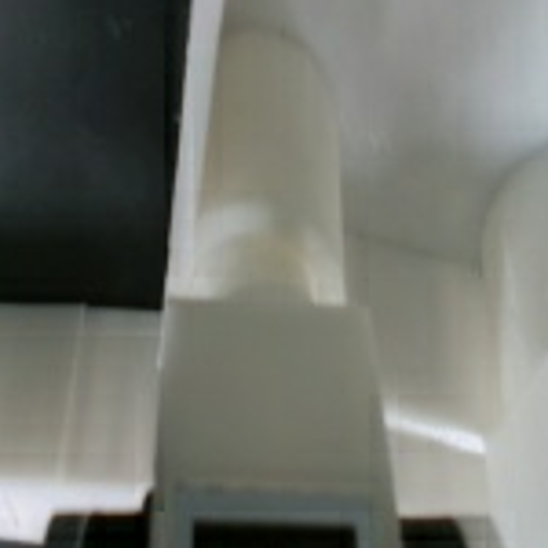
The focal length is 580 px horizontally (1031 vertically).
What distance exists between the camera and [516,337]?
118 millimetres

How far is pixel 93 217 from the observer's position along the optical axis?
141mm

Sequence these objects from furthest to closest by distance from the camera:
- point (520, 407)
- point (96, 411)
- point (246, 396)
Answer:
point (96, 411) > point (520, 407) > point (246, 396)

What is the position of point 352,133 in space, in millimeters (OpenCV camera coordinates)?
(16, -17, 123)

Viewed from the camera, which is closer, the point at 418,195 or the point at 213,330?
the point at 213,330

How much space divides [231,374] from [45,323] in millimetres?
97

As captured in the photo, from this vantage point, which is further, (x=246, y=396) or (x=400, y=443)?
(x=400, y=443)

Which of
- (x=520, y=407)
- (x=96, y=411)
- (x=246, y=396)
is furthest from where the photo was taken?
(x=96, y=411)

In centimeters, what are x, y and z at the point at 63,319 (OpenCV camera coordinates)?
(-5.7, 0.7, 15.3)

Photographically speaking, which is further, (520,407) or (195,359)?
(520,407)

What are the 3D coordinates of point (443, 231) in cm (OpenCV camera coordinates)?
(3.9, -0.5, 13.6)

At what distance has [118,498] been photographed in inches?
5.40

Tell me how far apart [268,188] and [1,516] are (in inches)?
3.98

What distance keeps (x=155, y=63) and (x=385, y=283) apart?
0.058 m

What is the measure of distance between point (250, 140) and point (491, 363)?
2.68 inches

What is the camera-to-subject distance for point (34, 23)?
0.374 feet

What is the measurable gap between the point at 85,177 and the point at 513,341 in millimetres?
95

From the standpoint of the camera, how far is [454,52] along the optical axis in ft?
0.375

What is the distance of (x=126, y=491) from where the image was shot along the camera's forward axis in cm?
13.8

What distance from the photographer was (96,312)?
0.154 meters

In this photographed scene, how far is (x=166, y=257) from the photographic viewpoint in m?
0.148

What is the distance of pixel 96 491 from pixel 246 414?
0.079 metres

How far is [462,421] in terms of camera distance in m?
0.125
